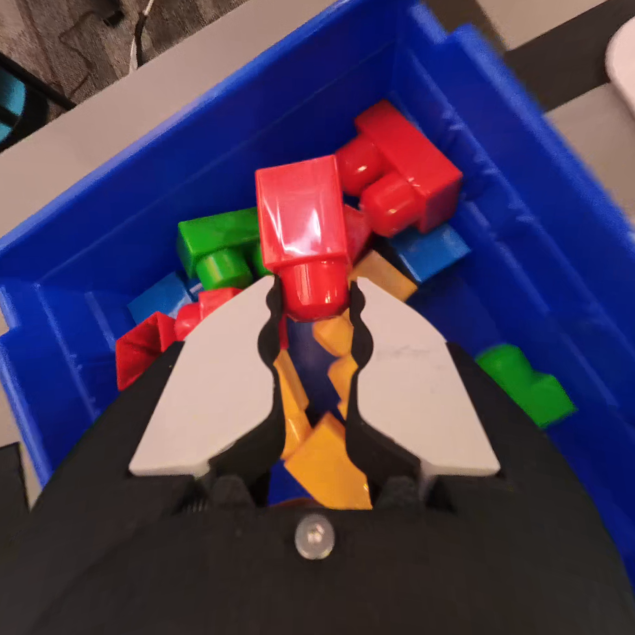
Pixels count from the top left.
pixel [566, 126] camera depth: 19.6 cm
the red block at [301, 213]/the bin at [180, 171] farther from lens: the bin
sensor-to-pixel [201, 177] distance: 15.2 cm
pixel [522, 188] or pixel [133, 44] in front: pixel [522, 188]
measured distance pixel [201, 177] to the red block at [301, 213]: 6.6 cm
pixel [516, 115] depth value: 10.4 cm
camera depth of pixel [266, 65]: 11.9 cm
